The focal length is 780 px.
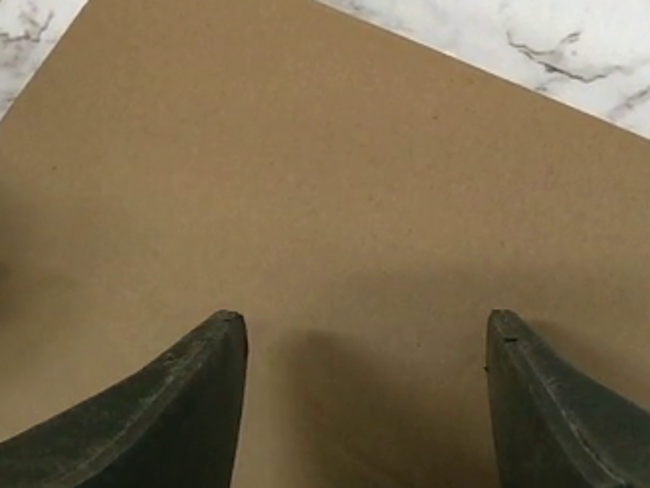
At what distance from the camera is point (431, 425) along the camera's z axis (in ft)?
0.494

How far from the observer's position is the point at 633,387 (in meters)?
0.141

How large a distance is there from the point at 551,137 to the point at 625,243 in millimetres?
26

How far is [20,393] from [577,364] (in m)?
0.123

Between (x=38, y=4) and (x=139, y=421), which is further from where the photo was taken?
(x=38, y=4)

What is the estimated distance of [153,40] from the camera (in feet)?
0.646

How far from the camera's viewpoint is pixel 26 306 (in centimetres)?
18.7

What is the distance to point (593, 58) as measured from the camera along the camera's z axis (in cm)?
20.6

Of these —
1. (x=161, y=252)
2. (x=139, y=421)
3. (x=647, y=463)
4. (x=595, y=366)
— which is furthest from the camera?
(x=161, y=252)

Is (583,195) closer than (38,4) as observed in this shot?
Yes

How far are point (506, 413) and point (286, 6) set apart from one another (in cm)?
11.1

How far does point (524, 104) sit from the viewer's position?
161 millimetres

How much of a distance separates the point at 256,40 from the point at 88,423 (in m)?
0.115

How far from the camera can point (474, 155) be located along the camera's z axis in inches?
6.35

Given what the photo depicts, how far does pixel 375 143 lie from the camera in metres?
0.169

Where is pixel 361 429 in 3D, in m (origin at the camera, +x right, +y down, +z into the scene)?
(0.007, 0.037, 0.155)

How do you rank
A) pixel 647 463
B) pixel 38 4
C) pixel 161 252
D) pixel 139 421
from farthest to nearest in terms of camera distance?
pixel 38 4 → pixel 161 252 → pixel 139 421 → pixel 647 463

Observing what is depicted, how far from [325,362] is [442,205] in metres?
0.040

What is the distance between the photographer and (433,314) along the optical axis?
0.156 metres

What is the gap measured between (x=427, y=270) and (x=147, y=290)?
0.064 metres

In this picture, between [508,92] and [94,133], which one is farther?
[94,133]

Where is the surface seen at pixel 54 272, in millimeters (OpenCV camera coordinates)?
(-63, 7, 187)

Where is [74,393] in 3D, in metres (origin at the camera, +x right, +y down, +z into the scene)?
(-0.055, 0.033, 0.178)
